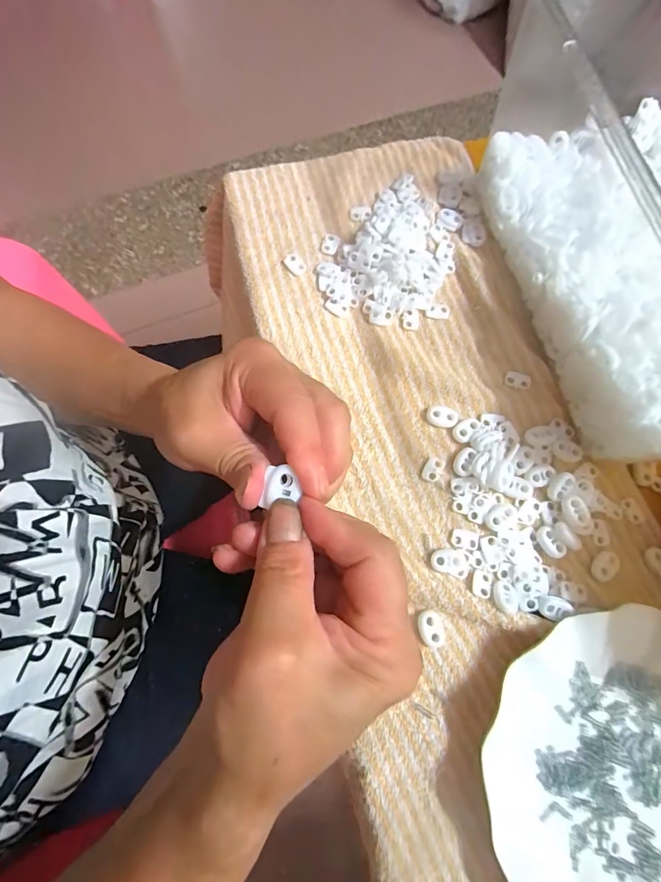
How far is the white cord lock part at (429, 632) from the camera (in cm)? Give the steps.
Opposite edges: (427, 610), (434, 649)
True size: about 2.6 cm
Apparent size = sqrt((434 - 427)^2 + (649 - 610)^2) = 40 px
Focal length: about 400 px
Distance from the camera = focal length * true size / apparent size = 400 * 2.6 / 40 = 26.0 cm
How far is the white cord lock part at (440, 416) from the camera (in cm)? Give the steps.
Opposite edges: (425, 417), (459, 417)
True size: about 2.5 cm
Apparent size = 459 - 425 = 34 px
Distance from the camera = focal length * true size / apparent size = 400 * 2.5 / 34 = 29.4 cm
